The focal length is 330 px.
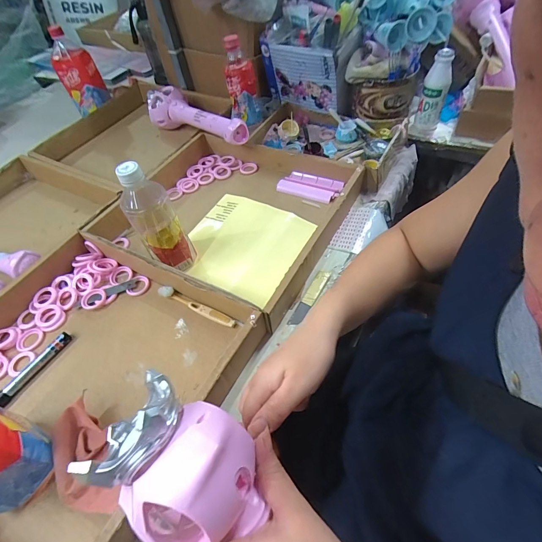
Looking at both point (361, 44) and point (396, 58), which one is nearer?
point (396, 58)

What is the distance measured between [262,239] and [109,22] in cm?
125.6

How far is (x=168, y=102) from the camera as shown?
773 millimetres

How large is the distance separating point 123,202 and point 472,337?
42.6 cm

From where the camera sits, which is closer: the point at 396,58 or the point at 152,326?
the point at 152,326

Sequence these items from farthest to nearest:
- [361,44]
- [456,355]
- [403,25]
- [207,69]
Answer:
[207,69] → [361,44] → [403,25] → [456,355]

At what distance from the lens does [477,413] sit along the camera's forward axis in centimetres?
24.3

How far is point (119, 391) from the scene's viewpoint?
419mm

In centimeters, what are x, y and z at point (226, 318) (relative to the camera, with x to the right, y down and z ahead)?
(-6.3, 6.7, 46.2)

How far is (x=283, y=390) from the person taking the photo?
0.273 meters

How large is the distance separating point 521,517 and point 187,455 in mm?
198

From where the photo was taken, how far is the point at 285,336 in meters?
0.453

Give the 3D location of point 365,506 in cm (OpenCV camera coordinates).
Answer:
(11.3, 28.0, 38.8)

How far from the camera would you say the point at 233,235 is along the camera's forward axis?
0.565 meters

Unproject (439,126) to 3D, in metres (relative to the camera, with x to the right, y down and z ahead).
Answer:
(0.369, -0.317, 0.714)

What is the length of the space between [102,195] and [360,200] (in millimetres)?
499

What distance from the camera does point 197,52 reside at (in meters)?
0.775

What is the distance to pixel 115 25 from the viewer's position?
4.155 feet

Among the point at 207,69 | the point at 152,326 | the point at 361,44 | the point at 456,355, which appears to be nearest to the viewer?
the point at 456,355

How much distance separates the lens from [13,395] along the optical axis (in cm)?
42.4

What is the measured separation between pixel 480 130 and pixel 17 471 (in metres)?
0.904

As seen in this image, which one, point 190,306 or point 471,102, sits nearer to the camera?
point 190,306

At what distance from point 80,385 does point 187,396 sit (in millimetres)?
150
